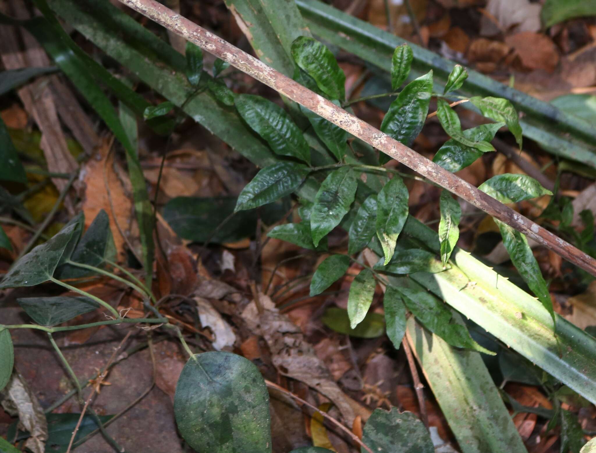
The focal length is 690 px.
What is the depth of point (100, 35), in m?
0.48
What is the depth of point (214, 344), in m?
0.47
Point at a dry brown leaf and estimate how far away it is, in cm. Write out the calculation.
Location: (535, 50)
Edge pixels: (507, 36), (558, 63)
Apparent span = √((558 - 507)² + (63 - 36)²) = 58 px
Actual span ≈ 5.5 cm
Distance from the camera = focal length × actual span / apparent span = 690 × 5.5 / 58 = 65.4 cm
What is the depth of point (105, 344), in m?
0.47
